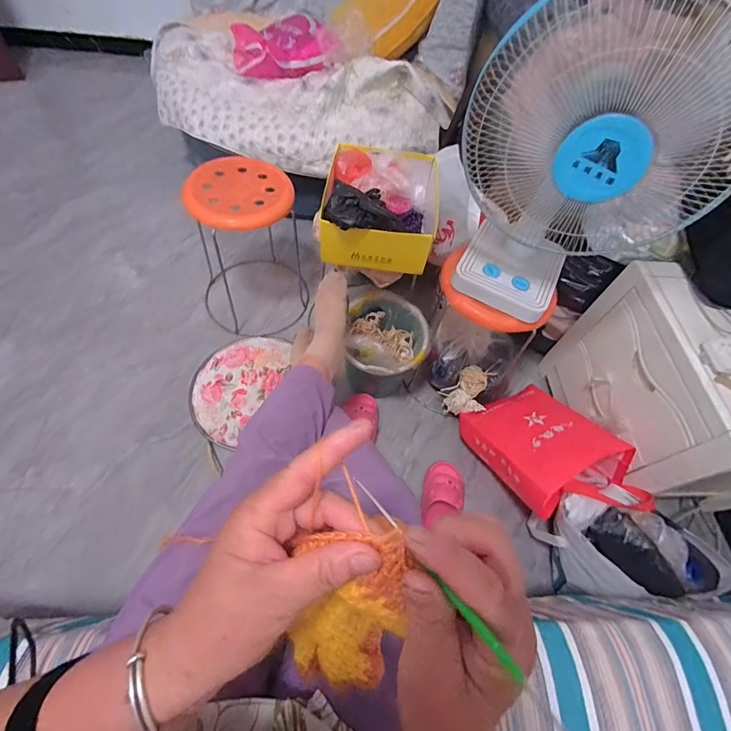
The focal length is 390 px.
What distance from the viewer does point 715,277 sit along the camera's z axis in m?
0.891

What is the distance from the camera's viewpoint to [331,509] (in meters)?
0.215

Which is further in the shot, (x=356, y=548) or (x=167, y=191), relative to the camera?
(x=167, y=191)

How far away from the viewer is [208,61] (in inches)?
61.61

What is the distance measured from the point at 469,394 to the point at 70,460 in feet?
3.680

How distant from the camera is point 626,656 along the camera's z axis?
1.624 feet

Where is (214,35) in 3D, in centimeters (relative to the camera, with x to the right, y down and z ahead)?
(-63.8, -139.0, 164.1)

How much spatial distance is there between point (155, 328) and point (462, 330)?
993 millimetres

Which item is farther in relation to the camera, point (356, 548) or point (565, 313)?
point (565, 313)

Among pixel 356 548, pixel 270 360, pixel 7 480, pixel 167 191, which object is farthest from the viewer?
pixel 167 191

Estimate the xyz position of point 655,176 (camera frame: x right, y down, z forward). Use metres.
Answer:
(0.707, -0.461, 0.950)

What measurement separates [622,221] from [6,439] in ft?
5.819

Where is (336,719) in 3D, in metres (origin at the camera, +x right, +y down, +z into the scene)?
(-0.027, 0.325, 0.357)

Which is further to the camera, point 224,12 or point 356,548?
point 224,12

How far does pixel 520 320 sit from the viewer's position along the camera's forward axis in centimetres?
89.3

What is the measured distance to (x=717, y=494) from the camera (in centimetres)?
108.5

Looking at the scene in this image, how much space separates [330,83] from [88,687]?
169.6 centimetres

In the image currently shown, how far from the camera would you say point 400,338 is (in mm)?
1109

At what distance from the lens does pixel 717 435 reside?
0.742 metres

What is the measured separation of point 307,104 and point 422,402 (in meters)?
1.154

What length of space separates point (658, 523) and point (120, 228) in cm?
193.7

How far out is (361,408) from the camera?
111.1 centimetres

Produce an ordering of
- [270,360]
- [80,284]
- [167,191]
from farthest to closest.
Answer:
[167,191], [80,284], [270,360]
